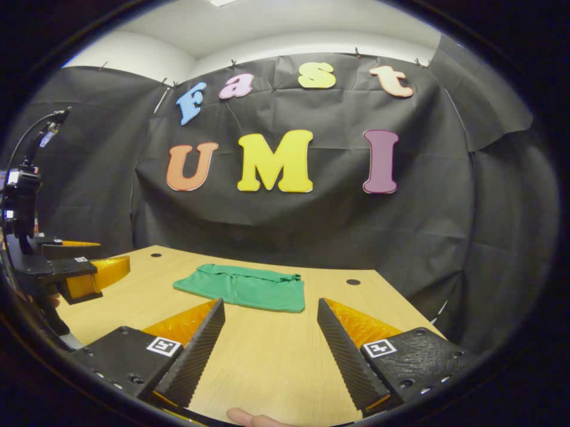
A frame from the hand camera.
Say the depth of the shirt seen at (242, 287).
54.2cm
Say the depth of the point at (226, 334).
31.8cm
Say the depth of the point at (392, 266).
68.5cm
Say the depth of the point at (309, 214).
77.3cm
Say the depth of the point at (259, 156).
81.4cm
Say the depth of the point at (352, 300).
49.3cm
